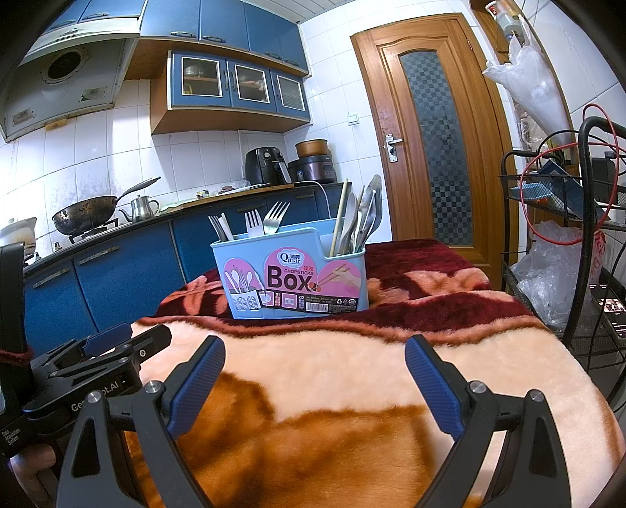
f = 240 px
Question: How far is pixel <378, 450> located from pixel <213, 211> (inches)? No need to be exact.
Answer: 36in

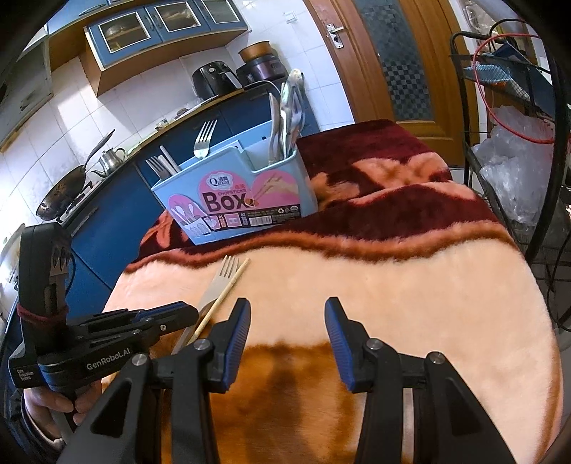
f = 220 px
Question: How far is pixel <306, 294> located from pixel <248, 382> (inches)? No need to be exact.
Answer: 3in

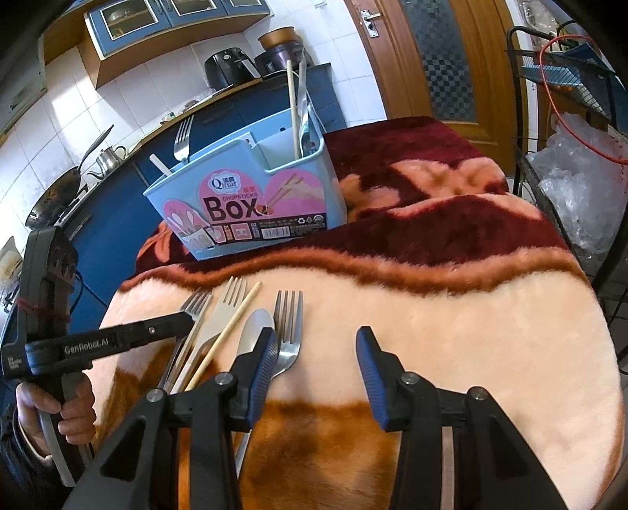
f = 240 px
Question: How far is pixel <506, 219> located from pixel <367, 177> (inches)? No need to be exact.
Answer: 6in

